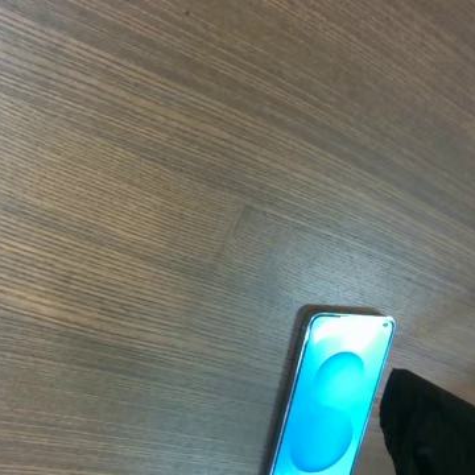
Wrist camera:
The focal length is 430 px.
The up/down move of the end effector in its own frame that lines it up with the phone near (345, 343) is 12 cm down.
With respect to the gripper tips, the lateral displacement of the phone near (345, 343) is 11 cm to the right.
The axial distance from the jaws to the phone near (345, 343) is 16 cm.
